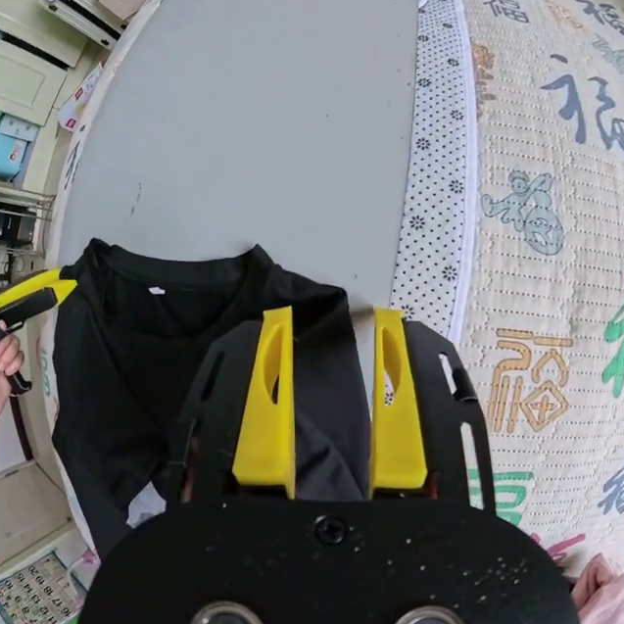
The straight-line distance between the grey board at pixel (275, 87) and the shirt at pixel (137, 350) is 26.1 cm.
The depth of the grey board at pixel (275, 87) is 19.1 cm.
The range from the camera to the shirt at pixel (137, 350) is 22.9 cm.
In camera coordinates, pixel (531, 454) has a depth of 15.0 cm.
